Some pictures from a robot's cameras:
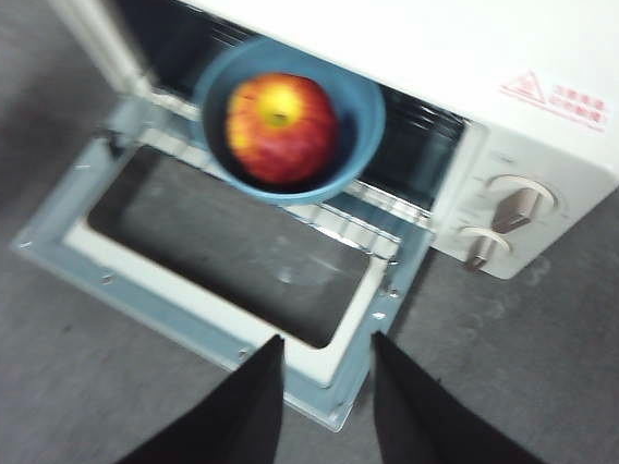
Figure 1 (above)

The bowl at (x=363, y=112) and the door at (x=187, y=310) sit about 0.195 metres from each other.
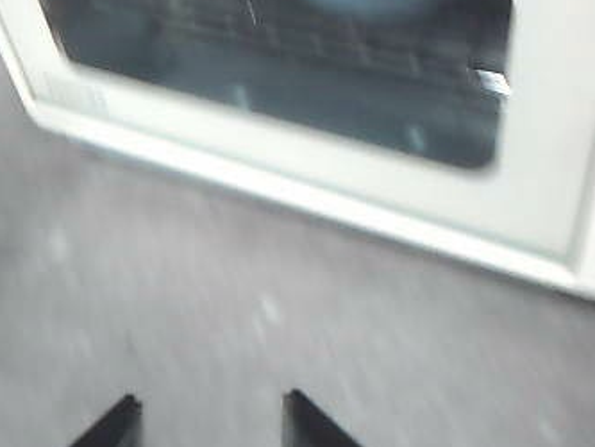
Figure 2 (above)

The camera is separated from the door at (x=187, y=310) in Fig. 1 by 0.374 metres.
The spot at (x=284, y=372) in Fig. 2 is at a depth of 0.352 metres.
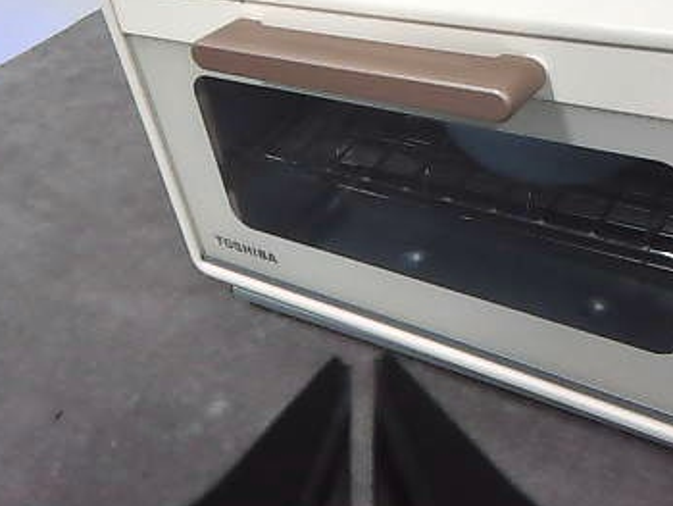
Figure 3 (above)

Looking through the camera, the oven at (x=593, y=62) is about 0.260 metres away.
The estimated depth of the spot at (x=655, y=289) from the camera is 0.307 metres.
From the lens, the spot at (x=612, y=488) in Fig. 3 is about 0.366 metres away.
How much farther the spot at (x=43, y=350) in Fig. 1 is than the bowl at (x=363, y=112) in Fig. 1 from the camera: 0.088 metres.
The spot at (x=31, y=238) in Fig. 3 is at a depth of 0.585 metres.
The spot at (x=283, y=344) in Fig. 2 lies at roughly 0.362 metres from the camera.
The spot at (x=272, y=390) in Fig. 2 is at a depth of 0.347 metres.
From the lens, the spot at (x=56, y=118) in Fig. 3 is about 0.719 metres away.
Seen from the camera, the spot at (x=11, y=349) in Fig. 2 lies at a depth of 0.371 metres.
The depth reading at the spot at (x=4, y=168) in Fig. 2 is 0.460 metres.
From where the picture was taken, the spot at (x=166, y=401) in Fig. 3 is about 0.449 metres away.
